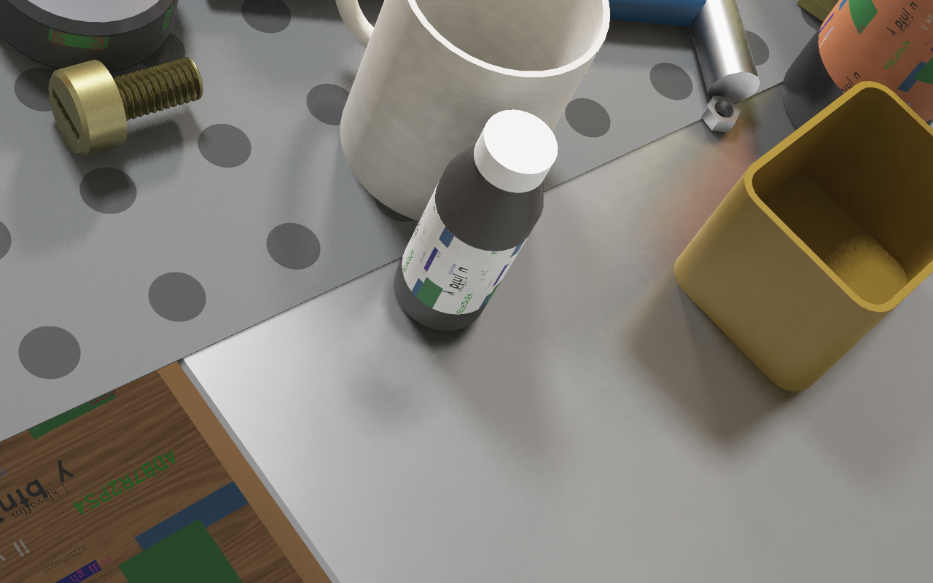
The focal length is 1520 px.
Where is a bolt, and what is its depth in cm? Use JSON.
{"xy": [111, 102], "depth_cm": 63.3}
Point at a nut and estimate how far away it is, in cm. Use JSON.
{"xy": [723, 108], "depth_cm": 77.8}
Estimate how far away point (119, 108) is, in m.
0.635
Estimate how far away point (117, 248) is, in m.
0.639
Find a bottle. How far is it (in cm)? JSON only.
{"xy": [476, 222], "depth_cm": 59.8}
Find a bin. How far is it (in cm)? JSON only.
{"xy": [842, 213], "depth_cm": 76.8}
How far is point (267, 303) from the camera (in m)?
0.647
